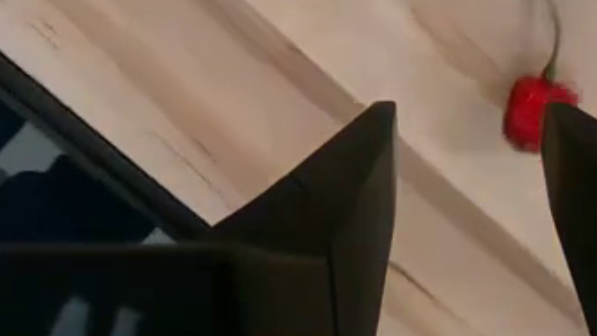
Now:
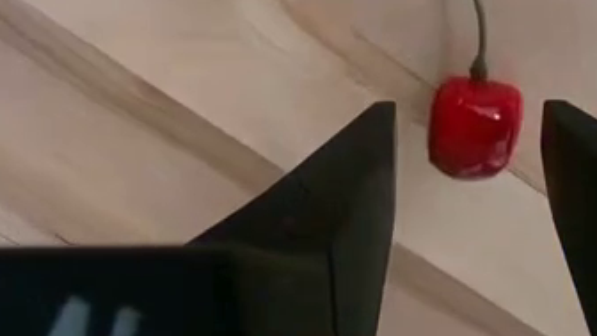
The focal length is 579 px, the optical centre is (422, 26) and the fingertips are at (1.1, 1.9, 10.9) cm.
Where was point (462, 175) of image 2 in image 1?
[527, 148]
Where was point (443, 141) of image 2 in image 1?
[515, 121]
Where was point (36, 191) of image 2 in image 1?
[193, 110]
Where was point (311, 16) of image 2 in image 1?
[426, 13]
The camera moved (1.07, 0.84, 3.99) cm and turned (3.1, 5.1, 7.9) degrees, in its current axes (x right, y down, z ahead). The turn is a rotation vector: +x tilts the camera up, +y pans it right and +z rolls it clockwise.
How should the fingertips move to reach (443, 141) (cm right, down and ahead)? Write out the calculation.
Match in image 1: (515, 121)
Lens distortion: small
Corrected for the turn = (515, 121) rotated by (-3.1, -5.1, -7.9) degrees = (478, 142)
Shift in x = 478 - 443 = 35 px
Pixels from centre = 478 - 422 = 56 px
Depth = (focal length * move right - pixels from centre * move ahead) / shift = (579 * 1.07 - 56 * 3.99) / 35 = (619.53 - 223.44) / 35 = 396.09 / 35 = 11.3 cm
Right of the camera = (x - centre x) * depth / focal length = (443 - 422) * 11.3 / 579 = 0.4 cm
Down from the camera = (y - centre y) * depth / focal length = (141 - 26) * 11.3 / 579 = 2.2 cm
From the fingertips = (right, down, depth) - fingertips = (0.4, 2.2, 11.3) - (1.1, 1.9, 10.9) = (-0.7, 0.3, 0.4) cm
Between the fingers? yes
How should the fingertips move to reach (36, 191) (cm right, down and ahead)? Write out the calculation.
Match in image 1: (193, 110)
Lens distortion: small
Corrected for the turn = (193, 110) rotated by (-3.1, -5.1, -7.9) degrees = (145, 182)
Shift in x = 145 - 36 = 109 px
Pixels from centre = 145 - 422 = -277 px
Depth = (focal length * move right - pixels from centre * move ahead) / shift = (579 * 1.07 - (-277) * 3.99) / 109 = (619.53 - (-1105.23)) / 109 = 1724.76 / 109 = 15.8 cm
Right of the camera ~ -10.7 cm
Down from the camera ~ 4.6 cm
From the fingertips = (right, down, depth) - fingertips = (-10.7, 4.6, 15.8) - (1.1, 1.9, 10.9) = (-11.8, 2.7, 4.9) cm
Between the fingers? no
